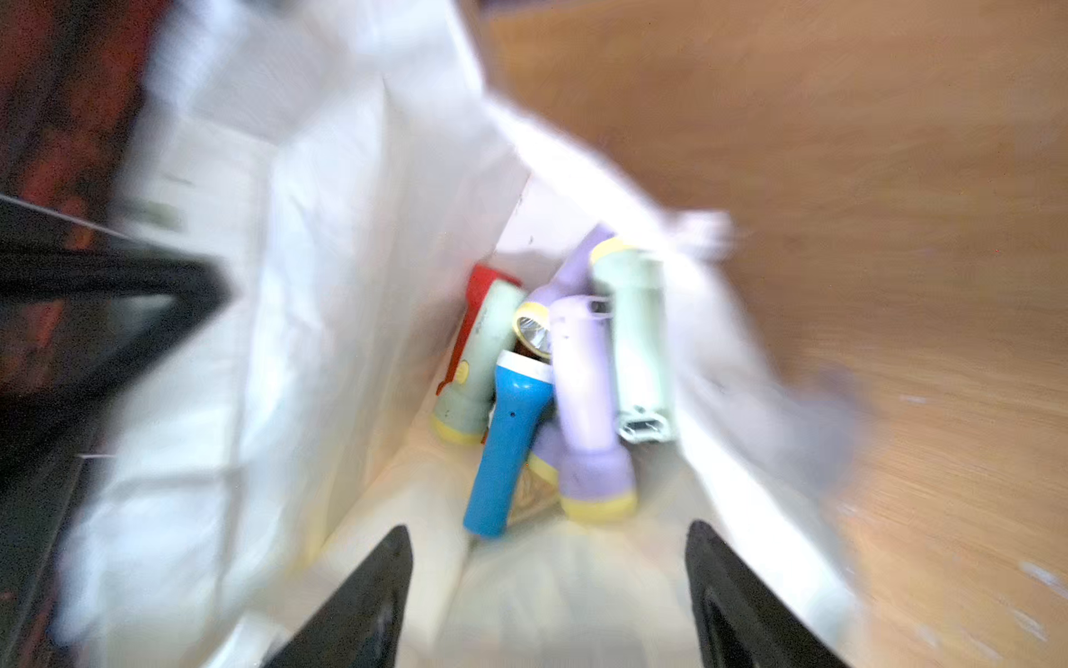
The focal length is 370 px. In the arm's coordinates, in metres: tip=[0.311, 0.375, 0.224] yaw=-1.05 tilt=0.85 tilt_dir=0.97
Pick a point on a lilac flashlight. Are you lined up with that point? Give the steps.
Lilac flashlight: at (583, 393)
Going straight down, the gripper lands at: (671, 484)
Error right in the picture ≈ -0.030 m
Error up in the picture ≈ 0.052 m
Picture right, in the arm's axes = (cos(yaw), sin(yaw)) = (cos(-1.05), sin(-1.05)) = (0.498, -0.867)
Picture up, in the arm's axes = (-sin(yaw), cos(yaw)) = (0.867, 0.498)
Move = error right * picture right + error up * picture up = -0.030 * (0.498, -0.867) + 0.052 * (0.867, 0.498) = (0.030, 0.052) m
Goal = tip + move = (0.311, 0.375) + (0.030, 0.052) = (0.341, 0.427) m
Distance to move = sqrt(0.030^2 + 0.052^2) = 0.060 m
Lined up (within 0.02 m)? 0.060 >= 0.02, so no
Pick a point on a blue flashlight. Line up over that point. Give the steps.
Blue flashlight: at (508, 440)
Going straight down, the gripper lands at: (671, 484)
Error right in the picture ≈ -0.090 m
Error up in the picture ≈ 0.028 m
Picture right, in the arm's axes = (cos(yaw), sin(yaw)) = (cos(-1.05), sin(-1.05)) = (0.498, -0.867)
Picture up, in the arm's axes = (-sin(yaw), cos(yaw)) = (0.867, 0.498)
Move = error right * picture right + error up * picture up = -0.090 * (0.498, -0.867) + 0.028 * (0.867, 0.498) = (-0.021, 0.092) m
Goal = tip + move = (0.311, 0.375) + (-0.021, 0.092) = (0.290, 0.467) m
Distance to move = sqrt((-0.021)^2 + 0.092^2) = 0.094 m
Lined up already (within 0.02 m)? 0.094 >= 0.02, so no
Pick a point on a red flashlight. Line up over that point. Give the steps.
Red flashlight: at (483, 290)
Going straight down, the gripper lands at: (671, 484)
Error right in the picture ≈ -0.128 m
Error up in the picture ≈ 0.141 m
Picture right, in the arm's axes = (cos(yaw), sin(yaw)) = (cos(-1.05), sin(-1.05)) = (0.498, -0.867)
Picture up, in the arm's axes = (-sin(yaw), cos(yaw)) = (0.867, 0.498)
Move = error right * picture right + error up * picture up = -0.128 * (0.498, -0.867) + 0.141 * (0.867, 0.498) = (0.059, 0.181) m
Goal = tip + move = (0.311, 0.375) + (0.059, 0.181) = (0.370, 0.556) m
Distance to move = sqrt(0.059^2 + 0.181^2) = 0.190 m
Lined up already (within 0.02 m)? 0.190 >= 0.02, so no
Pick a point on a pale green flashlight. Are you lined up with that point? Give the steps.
Pale green flashlight: at (636, 335)
Going straight down, the gripper lands at: (671, 484)
Error right in the picture ≈ 0.000 m
Error up in the picture ≈ 0.084 m
Picture right, in the arm's axes = (cos(yaw), sin(yaw)) = (cos(-1.05), sin(-1.05)) = (0.498, -0.867)
Picture up, in the arm's axes = (-sin(yaw), cos(yaw)) = (0.867, 0.498)
Move = error right * picture right + error up * picture up = 0.000 * (0.498, -0.867) + 0.084 * (0.867, 0.498) = (0.073, 0.042) m
Goal = tip + move = (0.311, 0.375) + (0.073, 0.042) = (0.384, 0.417) m
Distance to move = sqrt(0.073^2 + 0.042^2) = 0.084 m
Lined up (within 0.02 m)? 0.084 >= 0.02, so no
